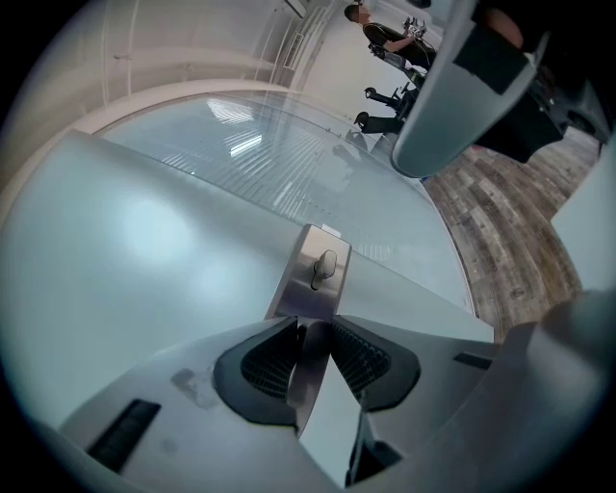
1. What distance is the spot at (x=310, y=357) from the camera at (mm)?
97 mm.
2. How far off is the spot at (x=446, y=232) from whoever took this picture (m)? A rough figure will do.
Roughly 0.90 m from the viewpoint.
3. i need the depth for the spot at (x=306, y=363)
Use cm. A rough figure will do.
Estimated at 10 cm.
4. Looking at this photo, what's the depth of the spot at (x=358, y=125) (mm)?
The camera is 1705 mm from the spot at (x=358, y=125).
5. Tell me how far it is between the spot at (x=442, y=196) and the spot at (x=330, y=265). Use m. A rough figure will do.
It comes to 1.61 m.
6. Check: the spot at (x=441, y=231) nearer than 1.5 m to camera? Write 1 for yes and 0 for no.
1
